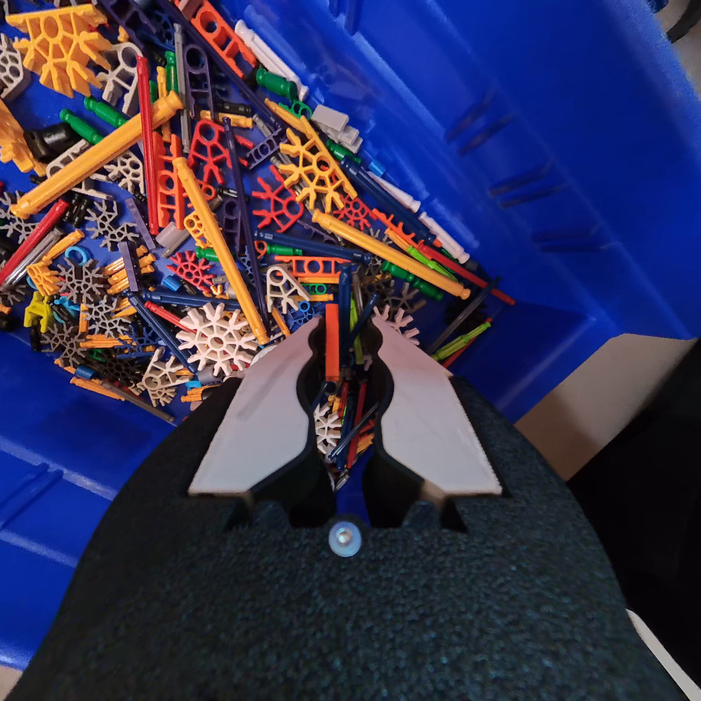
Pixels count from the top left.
depth from camera for the point at (100, 364)
Measure in mm. The camera is separated from the point at (100, 364) by 154 millimeters.
depth from camera for the yellow fan connector @ (317, 171)
Measure in mm. The camera is separated from the yellow fan connector @ (317, 171) by 129 millimeters.
depth from camera for the orange rod @ (332, 341)
Measure in mm. The camera is separated from the orange rod @ (332, 341) by 129 millimeters.
depth from camera for the bin @ (531, 152)
Measure in mm. The camera is separated from the bin @ (531, 152) by 78 millimeters.
depth from camera for the point at (545, 265)
Measure in mm. The camera is separated from the point at (545, 265) by 116 millimeters.
